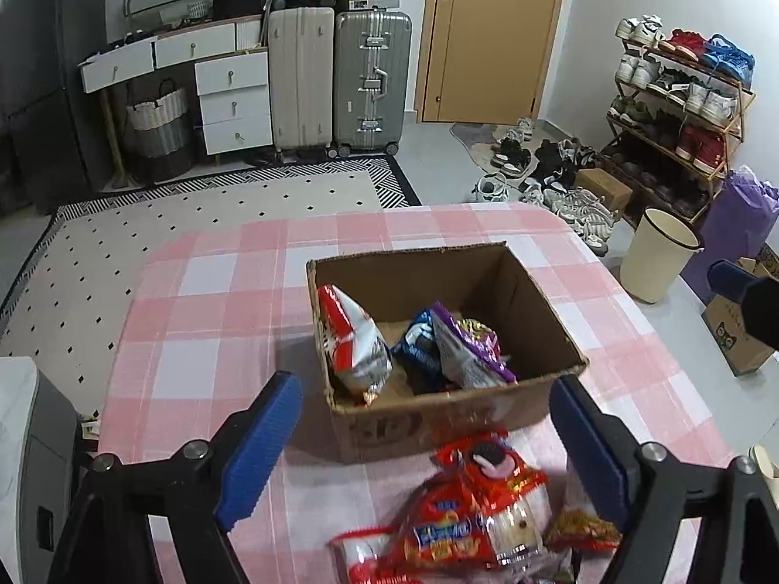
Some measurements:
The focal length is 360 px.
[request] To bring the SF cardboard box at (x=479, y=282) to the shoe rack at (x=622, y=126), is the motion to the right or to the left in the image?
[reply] right
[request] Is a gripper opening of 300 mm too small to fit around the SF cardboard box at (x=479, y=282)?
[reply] no
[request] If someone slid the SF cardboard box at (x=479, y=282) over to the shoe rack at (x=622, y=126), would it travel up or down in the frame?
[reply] up
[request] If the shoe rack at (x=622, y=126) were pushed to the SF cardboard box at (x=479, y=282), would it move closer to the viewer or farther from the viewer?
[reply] closer
